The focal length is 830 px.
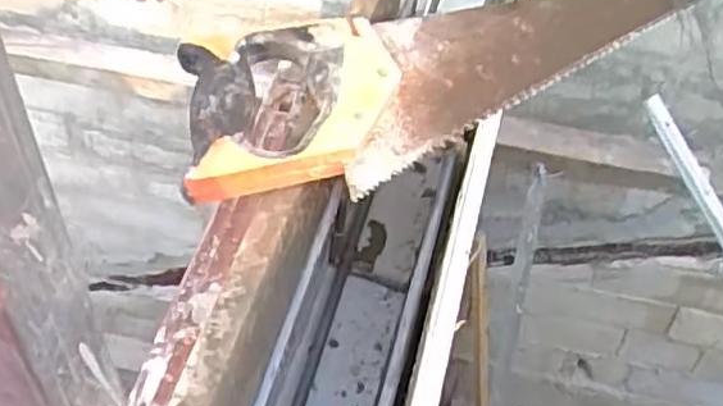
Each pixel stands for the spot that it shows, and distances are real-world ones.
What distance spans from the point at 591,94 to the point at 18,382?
2410 millimetres

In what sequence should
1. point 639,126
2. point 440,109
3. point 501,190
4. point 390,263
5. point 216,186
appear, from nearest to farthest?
point 216,186, point 440,109, point 390,263, point 639,126, point 501,190

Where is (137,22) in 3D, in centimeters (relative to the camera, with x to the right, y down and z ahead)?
(-68.5, -55.4, 252.9)

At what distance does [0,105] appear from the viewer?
0.215 metres

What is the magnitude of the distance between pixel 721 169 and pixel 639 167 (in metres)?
0.700

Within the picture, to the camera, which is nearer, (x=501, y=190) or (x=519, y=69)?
(x=519, y=69)

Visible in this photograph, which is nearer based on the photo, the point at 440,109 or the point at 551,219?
the point at 440,109

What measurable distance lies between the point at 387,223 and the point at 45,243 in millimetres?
426

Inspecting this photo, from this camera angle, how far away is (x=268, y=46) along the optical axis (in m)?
0.496

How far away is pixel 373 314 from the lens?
0.585m

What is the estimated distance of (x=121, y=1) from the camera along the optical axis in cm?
247.8

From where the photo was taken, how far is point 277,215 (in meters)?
0.441

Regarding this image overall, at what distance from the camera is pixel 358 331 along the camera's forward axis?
0.579 meters

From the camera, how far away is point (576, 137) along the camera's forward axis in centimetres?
211.5

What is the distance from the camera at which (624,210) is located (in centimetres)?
268.1

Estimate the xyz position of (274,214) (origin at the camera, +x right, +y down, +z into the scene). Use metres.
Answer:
(-0.046, 0.006, 0.443)

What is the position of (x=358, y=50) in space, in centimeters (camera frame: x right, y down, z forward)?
(-0.2, -9.3, 50.4)

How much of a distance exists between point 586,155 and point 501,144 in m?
0.212

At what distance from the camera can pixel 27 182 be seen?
23.8cm

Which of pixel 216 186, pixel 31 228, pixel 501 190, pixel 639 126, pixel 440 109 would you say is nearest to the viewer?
pixel 31 228

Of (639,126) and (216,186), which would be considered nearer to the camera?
(216,186)

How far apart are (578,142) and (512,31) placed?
160.3cm

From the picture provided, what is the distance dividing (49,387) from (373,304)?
0.331 metres
